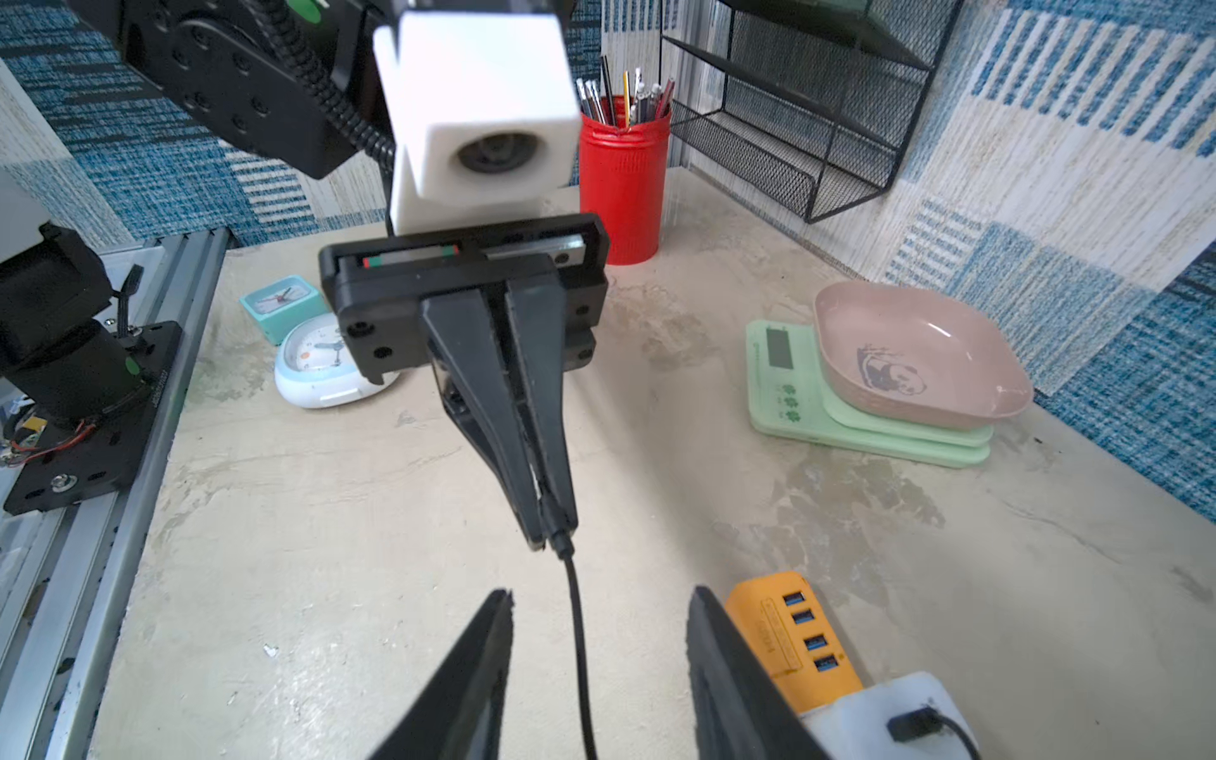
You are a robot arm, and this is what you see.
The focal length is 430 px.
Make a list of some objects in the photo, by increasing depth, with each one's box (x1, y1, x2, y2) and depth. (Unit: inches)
- white power adapter: [801, 671, 970, 760], 6.7 in
- orange USB hub: [725, 572, 863, 714], 9.6 in
- white round clock: [275, 313, 398, 408], 14.5 in
- green kitchen scale: [747, 320, 992, 468], 14.6 in
- pink plate: [815, 281, 1033, 429], 14.9 in
- teal square clock: [239, 276, 329, 346], 17.0 in

